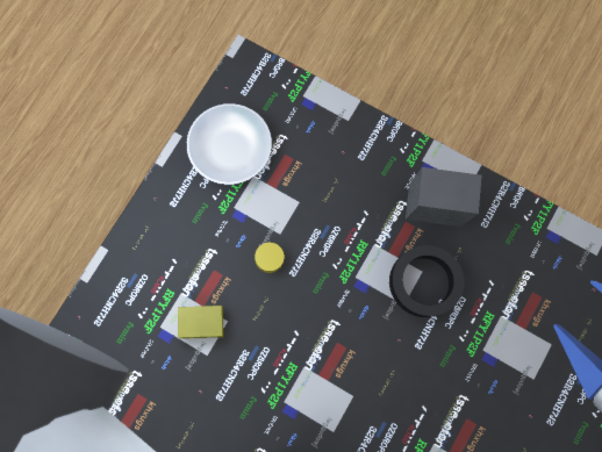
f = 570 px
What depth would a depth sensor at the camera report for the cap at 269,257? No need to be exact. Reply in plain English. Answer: The depth of the cap at 269,257 is 3 feet.
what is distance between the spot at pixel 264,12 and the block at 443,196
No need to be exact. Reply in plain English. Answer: A straight line from the spot at pixel 264,12 to the block at 443,196 would be 4 feet long.
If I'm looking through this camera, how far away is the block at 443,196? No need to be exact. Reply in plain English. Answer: From the viewpoint of this photo, the block at 443,196 is 3 feet away.
